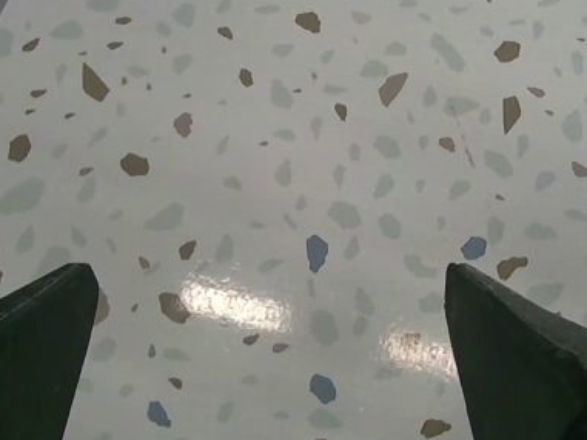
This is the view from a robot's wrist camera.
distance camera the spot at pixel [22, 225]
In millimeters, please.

358mm.

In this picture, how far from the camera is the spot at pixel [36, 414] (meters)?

0.117m.

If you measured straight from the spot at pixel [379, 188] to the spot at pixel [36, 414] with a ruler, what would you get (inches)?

10.3in.

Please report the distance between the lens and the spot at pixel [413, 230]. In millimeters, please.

344mm.

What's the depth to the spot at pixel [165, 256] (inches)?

13.7in.

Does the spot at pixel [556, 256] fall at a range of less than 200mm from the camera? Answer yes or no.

No.

